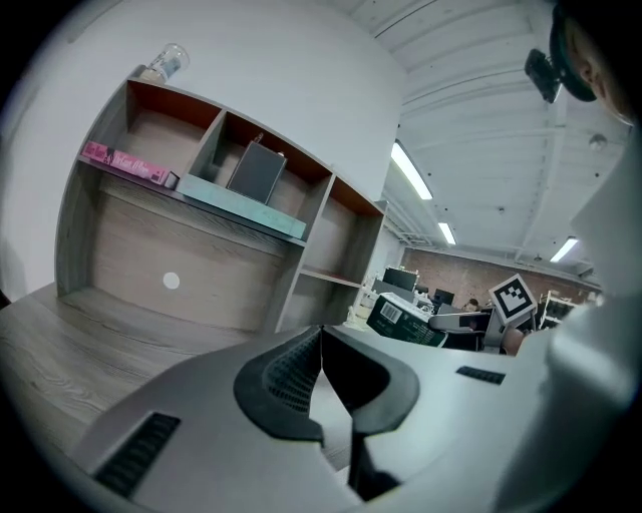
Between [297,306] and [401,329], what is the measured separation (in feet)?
1.216

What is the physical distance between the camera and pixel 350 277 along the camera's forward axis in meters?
0.558

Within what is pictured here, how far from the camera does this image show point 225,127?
26.9cm

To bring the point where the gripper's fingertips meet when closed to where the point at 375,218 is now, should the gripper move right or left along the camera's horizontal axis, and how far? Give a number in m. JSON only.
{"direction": "right", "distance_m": 0.200}

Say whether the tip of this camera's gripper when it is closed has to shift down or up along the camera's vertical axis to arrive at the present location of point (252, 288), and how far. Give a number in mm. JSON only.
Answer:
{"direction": "down", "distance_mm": 50}

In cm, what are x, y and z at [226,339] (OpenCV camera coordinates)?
(-27.1, 24.4, 36.4)

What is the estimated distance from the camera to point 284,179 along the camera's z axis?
440 mm

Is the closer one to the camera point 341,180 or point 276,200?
point 341,180

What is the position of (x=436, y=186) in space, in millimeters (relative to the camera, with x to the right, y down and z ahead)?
(2089, -1225, 2181)

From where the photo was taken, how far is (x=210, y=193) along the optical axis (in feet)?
0.710

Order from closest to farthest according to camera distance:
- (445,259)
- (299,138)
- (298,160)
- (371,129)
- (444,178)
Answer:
(298,160) < (299,138) < (371,129) < (444,178) < (445,259)

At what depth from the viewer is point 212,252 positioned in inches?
14.51

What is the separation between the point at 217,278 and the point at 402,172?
291.0 cm

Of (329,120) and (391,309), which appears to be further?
(329,120)

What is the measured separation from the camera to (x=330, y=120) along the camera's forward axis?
18.46 inches

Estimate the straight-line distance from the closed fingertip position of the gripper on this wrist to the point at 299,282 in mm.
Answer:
429

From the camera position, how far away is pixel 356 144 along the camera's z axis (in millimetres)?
553

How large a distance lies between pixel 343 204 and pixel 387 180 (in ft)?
8.707

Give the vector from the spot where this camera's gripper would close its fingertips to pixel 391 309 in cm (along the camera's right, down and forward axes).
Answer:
(14.7, 6.4, 19.0)

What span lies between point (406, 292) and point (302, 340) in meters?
2.515

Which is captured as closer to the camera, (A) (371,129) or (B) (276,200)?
(B) (276,200)

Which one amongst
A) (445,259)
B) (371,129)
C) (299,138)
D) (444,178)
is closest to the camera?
(299,138)

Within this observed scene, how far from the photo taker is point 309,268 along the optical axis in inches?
18.35

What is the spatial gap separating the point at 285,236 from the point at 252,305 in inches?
10.60

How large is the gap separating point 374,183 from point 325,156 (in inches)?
11.05

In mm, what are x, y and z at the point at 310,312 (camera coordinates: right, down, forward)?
(-38, 227, 577)

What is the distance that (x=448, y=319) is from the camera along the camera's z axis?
0.664 feet
